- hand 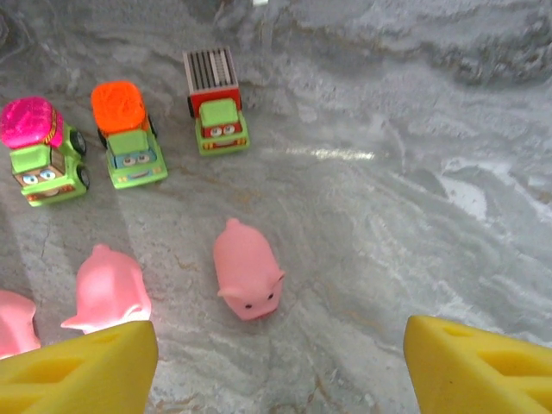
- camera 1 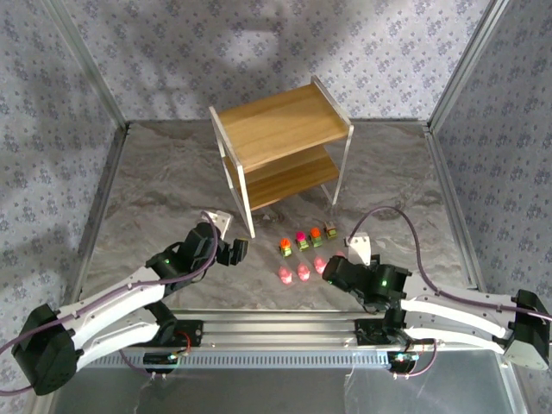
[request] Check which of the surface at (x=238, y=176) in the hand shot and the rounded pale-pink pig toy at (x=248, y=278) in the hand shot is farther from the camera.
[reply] The surface at (x=238, y=176) in the hand shot
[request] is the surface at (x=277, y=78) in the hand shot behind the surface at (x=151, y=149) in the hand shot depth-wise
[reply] Yes
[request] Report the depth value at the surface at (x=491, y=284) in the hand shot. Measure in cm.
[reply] Approximately 18.8 centimetres
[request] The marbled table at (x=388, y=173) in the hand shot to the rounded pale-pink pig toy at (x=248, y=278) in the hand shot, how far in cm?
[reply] Approximately 11.0 centimetres
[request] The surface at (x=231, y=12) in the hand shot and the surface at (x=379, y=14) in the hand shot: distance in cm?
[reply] Approximately 10.9 centimetres
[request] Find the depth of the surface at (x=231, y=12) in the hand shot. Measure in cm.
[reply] Approximately 24.1 centimetres
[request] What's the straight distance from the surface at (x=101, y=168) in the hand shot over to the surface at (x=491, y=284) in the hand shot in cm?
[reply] Approximately 23.4 centimetres
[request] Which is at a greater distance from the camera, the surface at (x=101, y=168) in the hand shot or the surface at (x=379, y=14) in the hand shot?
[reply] The surface at (x=379, y=14) in the hand shot
